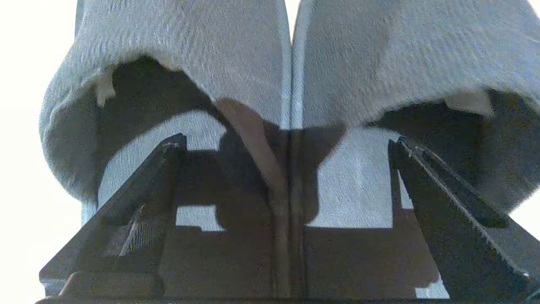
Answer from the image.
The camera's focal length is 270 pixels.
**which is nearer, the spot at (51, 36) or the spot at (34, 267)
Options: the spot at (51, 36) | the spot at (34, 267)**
the spot at (34, 267)

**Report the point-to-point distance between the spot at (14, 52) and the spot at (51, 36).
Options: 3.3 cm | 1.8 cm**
1.8 cm

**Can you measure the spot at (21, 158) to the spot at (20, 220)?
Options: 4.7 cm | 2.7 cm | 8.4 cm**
2.7 cm

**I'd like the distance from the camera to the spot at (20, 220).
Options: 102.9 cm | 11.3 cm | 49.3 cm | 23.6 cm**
11.3 cm

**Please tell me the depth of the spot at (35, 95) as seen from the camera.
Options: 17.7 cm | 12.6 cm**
12.6 cm

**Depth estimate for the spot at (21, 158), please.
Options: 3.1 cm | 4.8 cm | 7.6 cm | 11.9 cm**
11.9 cm

